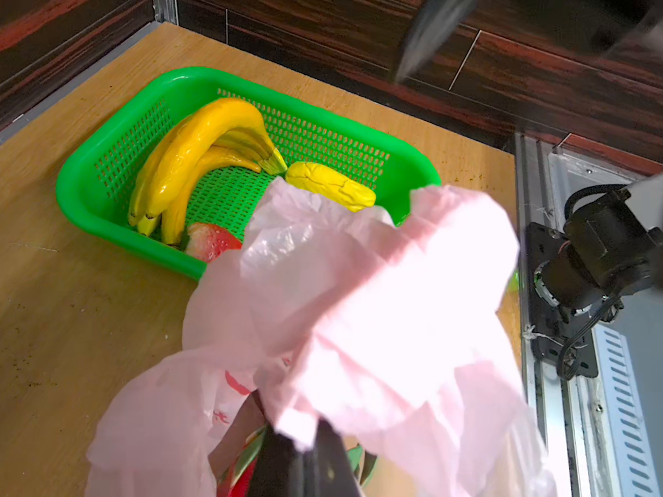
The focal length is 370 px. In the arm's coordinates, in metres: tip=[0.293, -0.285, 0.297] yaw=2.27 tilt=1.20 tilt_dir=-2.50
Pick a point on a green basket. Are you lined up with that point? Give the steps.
Green basket: pixel (310, 132)
Going straight down, the gripper lands at: (297, 414)
Error right in the image ≈ 0.046 m
Error up in the image ≈ 0.359 m
Image right, in the arm's axes = (cos(yaw), sin(yaw)) = (cos(2.27), sin(2.27)) = (-0.644, 0.765)
Image up, in the arm's axes = (-sin(yaw), cos(yaw)) = (-0.765, -0.644)
Move = error right × image right + error up × image up = 0.046 × (-0.644, 0.765) + 0.359 × (-0.765, -0.644) = (-0.304, -0.196) m
Target = tip + move = (0.293, -0.285) + (-0.304, -0.196) = (-0.011, -0.481) m
Length of the move = √((-0.304)² + (-0.196)²) = 0.362 m
Lined up (within 0.02 m)? 0.362 ≥ 0.02, so no
